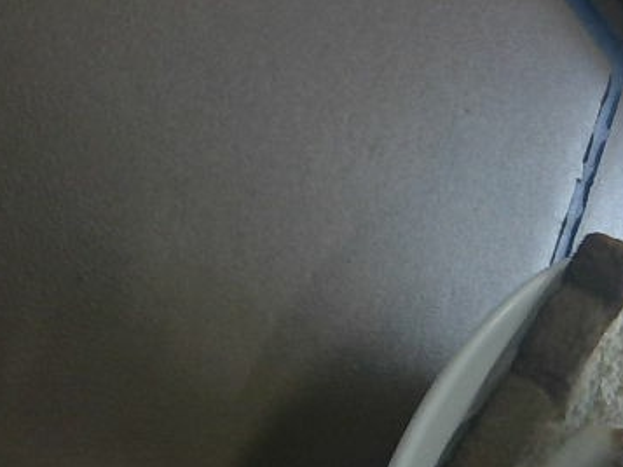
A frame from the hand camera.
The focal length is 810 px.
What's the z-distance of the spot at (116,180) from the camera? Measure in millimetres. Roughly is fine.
150mm
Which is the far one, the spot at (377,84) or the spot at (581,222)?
The spot at (581,222)
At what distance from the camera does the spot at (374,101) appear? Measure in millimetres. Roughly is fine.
195mm
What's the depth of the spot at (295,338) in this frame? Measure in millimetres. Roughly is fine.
184mm
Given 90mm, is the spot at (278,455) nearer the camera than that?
No
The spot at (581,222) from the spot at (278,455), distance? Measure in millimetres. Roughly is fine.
140mm
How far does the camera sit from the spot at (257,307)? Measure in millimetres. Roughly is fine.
176mm
